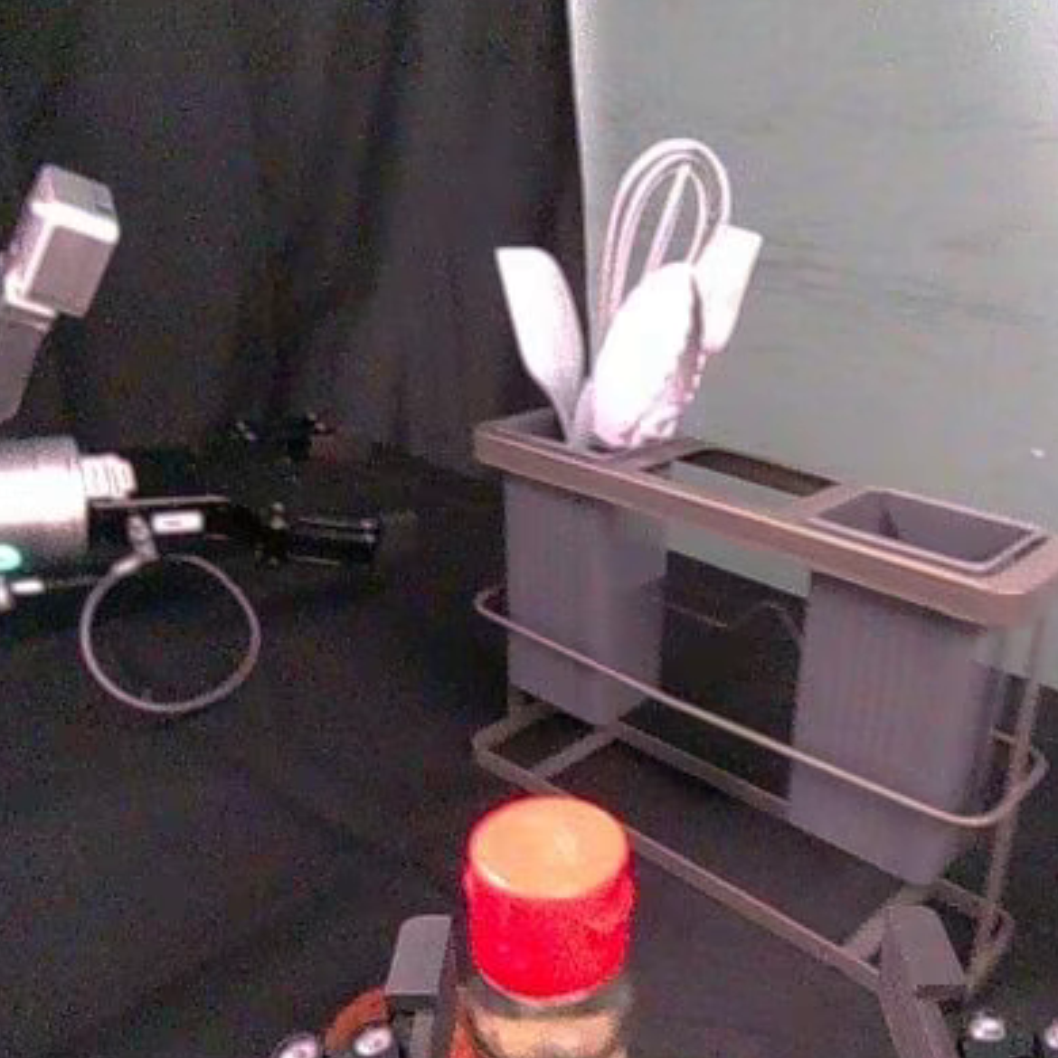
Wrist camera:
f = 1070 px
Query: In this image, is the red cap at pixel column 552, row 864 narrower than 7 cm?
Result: Yes.
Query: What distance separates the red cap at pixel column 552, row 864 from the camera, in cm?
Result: Approx. 19.4 cm.
